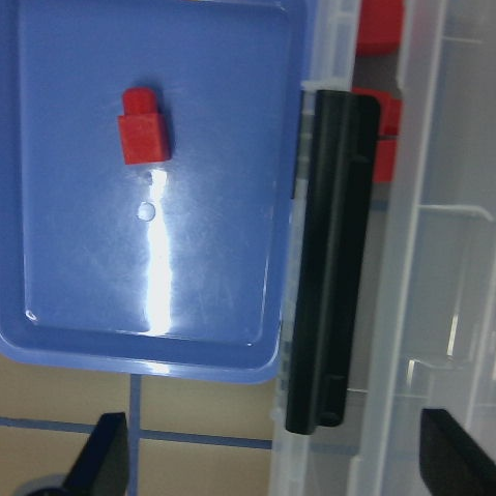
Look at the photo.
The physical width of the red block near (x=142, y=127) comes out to 3.5 cm.
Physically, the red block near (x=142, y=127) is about 5.8 cm in length.
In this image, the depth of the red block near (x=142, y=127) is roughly 36.9 cm.
